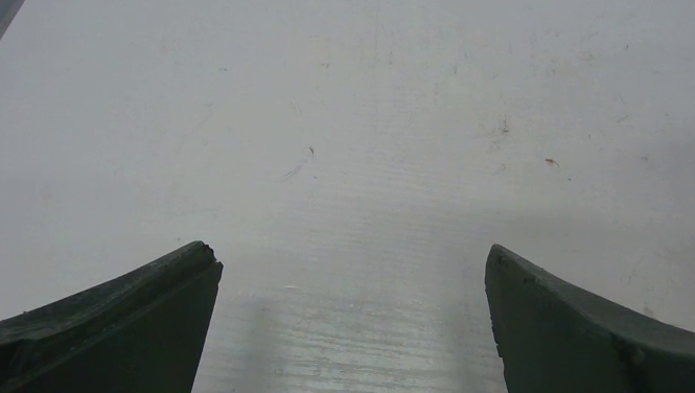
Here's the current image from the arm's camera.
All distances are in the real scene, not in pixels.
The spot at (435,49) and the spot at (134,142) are 6.5 inches apart.
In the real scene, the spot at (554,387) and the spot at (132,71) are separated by 9.9 inches, point to point.
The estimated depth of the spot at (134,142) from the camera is 9.0 inches.
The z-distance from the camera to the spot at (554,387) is 3.7 inches.
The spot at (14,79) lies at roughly 9.9 inches from the camera.
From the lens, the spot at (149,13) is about 10.7 inches away.
